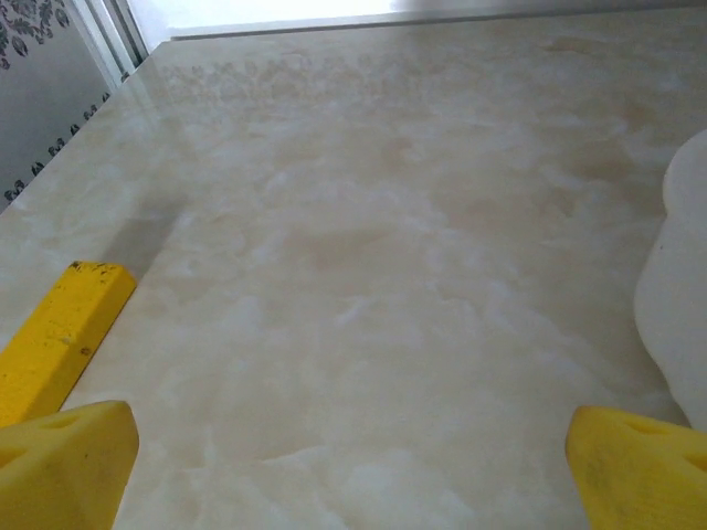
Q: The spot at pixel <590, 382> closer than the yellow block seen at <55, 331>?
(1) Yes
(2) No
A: 1
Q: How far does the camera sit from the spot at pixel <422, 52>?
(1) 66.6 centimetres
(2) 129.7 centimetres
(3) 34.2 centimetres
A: 3
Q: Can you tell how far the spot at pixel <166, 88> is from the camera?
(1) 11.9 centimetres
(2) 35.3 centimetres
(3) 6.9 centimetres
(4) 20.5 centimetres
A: 2
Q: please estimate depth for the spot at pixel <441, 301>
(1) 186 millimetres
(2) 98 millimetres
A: 1
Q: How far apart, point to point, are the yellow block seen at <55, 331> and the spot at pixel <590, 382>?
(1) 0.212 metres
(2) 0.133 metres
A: 1
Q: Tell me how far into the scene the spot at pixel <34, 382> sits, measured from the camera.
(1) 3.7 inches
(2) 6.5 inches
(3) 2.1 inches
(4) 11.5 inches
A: 2
